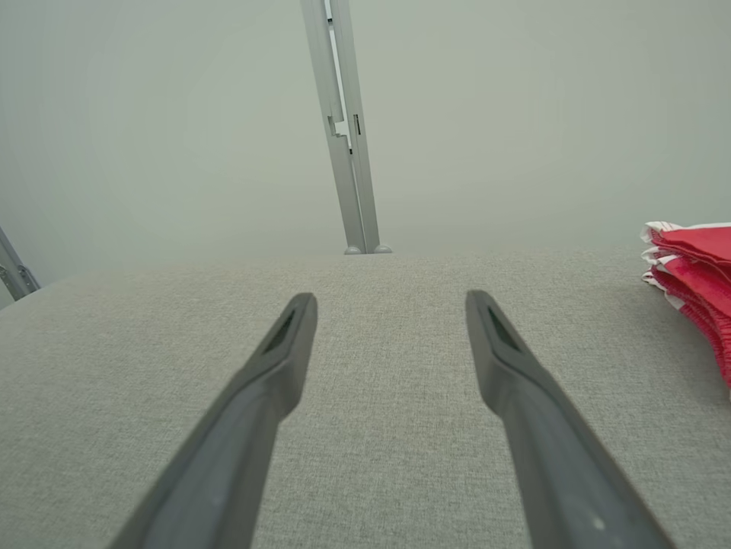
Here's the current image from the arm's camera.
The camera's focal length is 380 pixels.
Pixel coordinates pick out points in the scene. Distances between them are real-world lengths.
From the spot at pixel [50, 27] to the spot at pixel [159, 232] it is 452 mm.
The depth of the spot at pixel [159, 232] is 917 mm.
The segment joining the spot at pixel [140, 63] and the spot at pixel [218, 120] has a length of 182 mm.
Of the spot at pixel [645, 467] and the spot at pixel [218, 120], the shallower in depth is the spot at pixel [645, 467].
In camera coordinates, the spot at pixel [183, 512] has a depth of 56 mm.
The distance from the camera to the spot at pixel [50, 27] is 726 mm.
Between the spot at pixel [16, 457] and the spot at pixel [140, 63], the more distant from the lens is the spot at pixel [140, 63].
